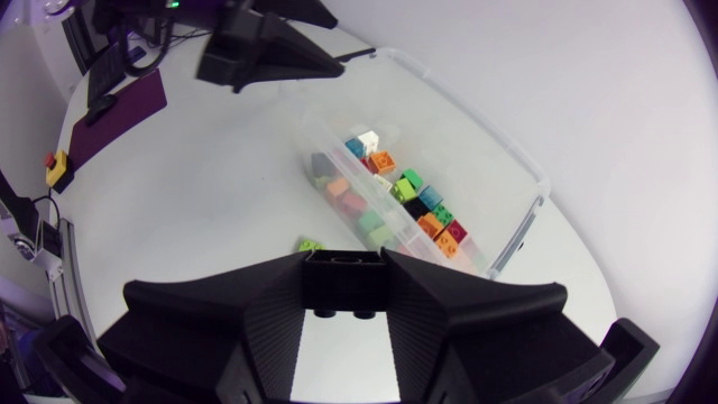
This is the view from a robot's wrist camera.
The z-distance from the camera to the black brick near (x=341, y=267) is 9.3 centimeters.
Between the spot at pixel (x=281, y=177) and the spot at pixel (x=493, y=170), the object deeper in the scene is the spot at pixel (x=281, y=177).
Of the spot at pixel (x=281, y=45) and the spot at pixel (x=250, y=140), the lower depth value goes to the spot at pixel (x=281, y=45).
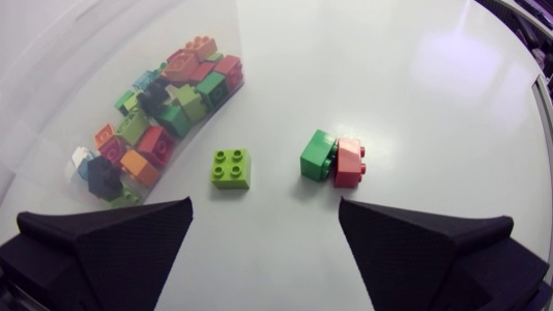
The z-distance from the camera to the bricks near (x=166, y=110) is 19.3 centimeters.
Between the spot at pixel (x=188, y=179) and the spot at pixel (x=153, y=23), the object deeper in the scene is the spot at pixel (x=188, y=179).
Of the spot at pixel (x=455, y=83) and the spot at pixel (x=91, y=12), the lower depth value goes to the spot at pixel (x=91, y=12).
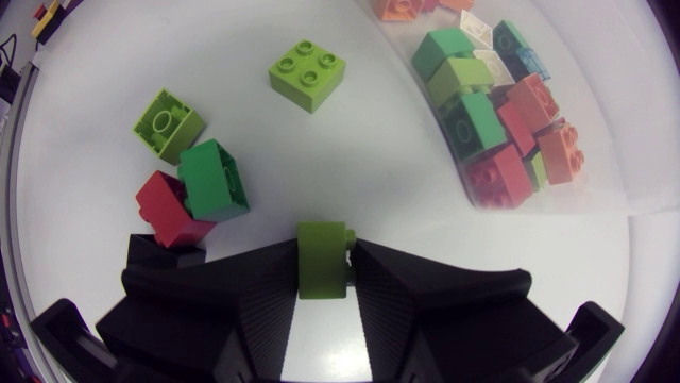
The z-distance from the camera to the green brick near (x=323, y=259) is 9.4 centimeters.
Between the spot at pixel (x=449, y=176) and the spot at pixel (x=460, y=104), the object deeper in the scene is the spot at pixel (x=449, y=176).
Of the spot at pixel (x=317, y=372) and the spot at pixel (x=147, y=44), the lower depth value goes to the spot at pixel (x=317, y=372).
